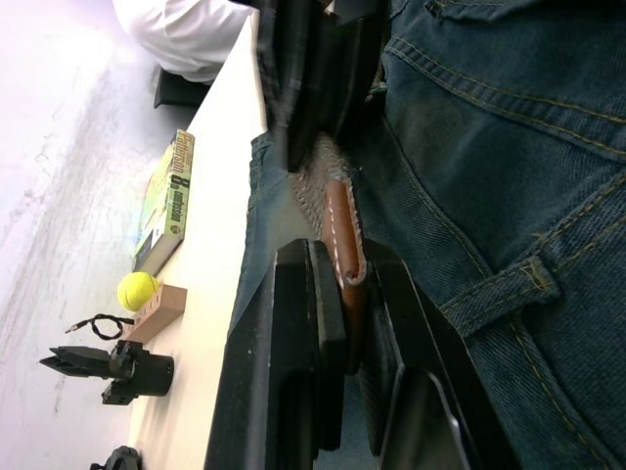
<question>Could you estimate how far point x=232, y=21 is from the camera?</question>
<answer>32.3 in</answer>
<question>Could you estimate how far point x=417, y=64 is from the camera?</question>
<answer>9.2 in</answer>
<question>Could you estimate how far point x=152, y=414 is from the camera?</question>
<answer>19.4 in</answer>
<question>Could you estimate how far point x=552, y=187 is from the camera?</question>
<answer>5.5 in</answer>
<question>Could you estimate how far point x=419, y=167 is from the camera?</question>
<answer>8.1 in</answer>
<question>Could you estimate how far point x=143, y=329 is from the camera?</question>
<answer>21.9 in</answer>
